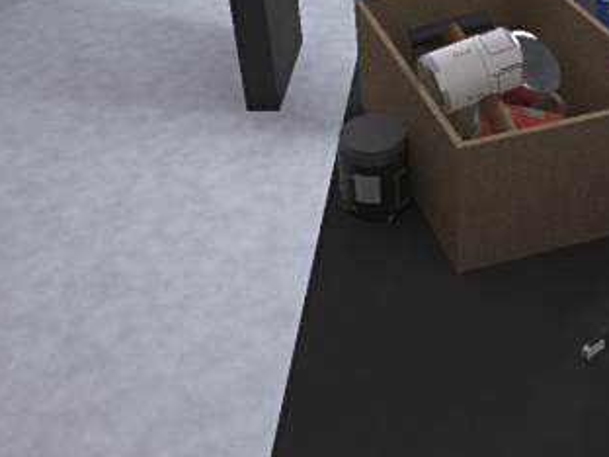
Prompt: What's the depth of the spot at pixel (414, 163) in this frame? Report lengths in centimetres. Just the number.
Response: 102.9

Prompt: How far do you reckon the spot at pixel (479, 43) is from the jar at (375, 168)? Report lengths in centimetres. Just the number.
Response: 18.7

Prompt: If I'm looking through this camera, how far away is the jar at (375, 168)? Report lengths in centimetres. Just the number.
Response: 98.0

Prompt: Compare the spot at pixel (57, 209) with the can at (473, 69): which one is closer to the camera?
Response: can at (473, 69)

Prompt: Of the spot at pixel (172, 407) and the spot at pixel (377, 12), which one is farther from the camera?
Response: spot at pixel (172, 407)

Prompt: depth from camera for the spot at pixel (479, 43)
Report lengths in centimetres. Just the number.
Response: 96.4

